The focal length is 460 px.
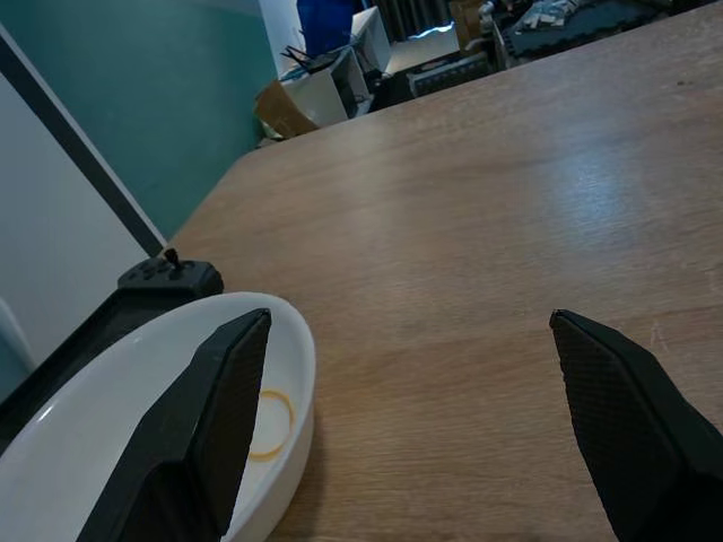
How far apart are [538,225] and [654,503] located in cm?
22.0

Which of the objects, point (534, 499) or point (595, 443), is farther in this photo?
point (534, 499)

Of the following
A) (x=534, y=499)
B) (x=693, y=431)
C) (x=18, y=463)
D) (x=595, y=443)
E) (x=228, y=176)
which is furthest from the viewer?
(x=228, y=176)

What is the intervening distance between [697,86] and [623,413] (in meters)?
0.353

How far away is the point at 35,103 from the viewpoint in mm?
1067

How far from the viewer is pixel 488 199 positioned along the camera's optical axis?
315 mm

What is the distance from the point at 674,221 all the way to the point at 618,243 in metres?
0.029

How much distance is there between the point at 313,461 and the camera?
196 mm

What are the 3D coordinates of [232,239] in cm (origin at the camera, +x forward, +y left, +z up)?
(42.0, 11.8, 2.5)

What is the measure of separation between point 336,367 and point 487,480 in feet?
0.317

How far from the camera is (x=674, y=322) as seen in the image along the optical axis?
188 mm

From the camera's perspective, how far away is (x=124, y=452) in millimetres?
66

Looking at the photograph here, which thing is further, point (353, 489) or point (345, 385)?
point (345, 385)

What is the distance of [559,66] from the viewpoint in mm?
458

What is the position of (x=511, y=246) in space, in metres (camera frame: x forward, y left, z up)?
(0.265, -0.086, 0.012)

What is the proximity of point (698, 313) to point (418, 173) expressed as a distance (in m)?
0.238

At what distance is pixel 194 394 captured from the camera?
2.93 inches

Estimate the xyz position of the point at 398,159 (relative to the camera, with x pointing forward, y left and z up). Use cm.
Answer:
(42.3, -3.4, 9.8)

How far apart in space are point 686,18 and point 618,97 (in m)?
0.156

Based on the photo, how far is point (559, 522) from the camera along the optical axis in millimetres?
147

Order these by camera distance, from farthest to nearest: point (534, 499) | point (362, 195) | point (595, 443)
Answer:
point (362, 195)
point (534, 499)
point (595, 443)

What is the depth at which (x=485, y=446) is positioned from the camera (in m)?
0.176

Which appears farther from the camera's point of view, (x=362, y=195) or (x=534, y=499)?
(x=362, y=195)
